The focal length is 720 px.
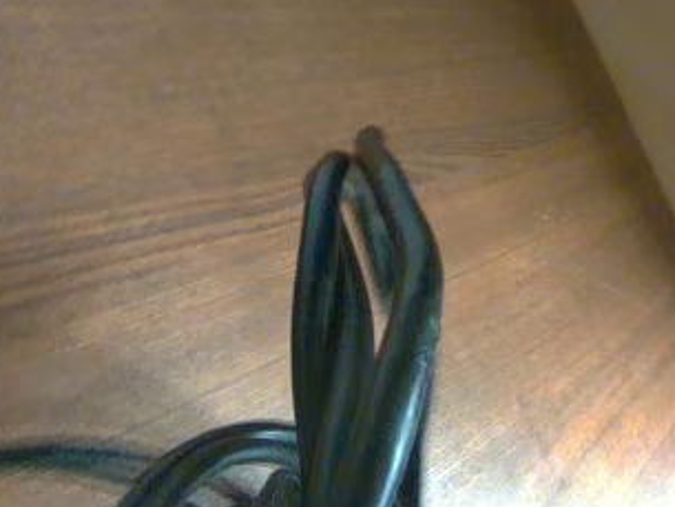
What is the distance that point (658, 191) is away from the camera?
2.692 feet

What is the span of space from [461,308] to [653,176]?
1.428 feet

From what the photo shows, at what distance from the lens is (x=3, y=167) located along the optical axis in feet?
1.088

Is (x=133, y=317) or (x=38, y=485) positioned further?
(x=133, y=317)

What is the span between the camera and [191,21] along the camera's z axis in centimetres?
43.8

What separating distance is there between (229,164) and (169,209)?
5.3cm

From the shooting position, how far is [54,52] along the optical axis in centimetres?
36.9

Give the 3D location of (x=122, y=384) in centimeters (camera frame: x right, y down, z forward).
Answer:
(-10.0, 6.1, 33.5)

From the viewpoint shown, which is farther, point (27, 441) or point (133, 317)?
point (133, 317)

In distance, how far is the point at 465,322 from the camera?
0.514 m

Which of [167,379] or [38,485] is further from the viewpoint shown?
[167,379]

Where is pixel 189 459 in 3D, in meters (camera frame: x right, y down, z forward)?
(-0.070, 0.097, 0.338)

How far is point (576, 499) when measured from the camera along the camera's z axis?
530 millimetres

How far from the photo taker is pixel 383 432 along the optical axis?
0.270 feet

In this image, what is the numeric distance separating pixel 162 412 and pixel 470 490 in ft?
0.720

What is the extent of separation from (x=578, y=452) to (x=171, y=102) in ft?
1.293

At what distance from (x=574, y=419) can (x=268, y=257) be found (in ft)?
0.976

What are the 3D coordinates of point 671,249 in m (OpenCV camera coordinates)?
(0.369, -0.005, 0.789)

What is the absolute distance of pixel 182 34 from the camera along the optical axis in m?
0.431

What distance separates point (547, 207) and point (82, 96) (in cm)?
42.1

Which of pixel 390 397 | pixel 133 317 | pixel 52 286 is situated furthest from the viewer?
pixel 133 317

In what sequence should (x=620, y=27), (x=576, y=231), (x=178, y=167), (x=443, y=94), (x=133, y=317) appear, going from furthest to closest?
1. (x=620, y=27)
2. (x=576, y=231)
3. (x=443, y=94)
4. (x=178, y=167)
5. (x=133, y=317)

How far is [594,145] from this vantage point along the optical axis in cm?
74.7
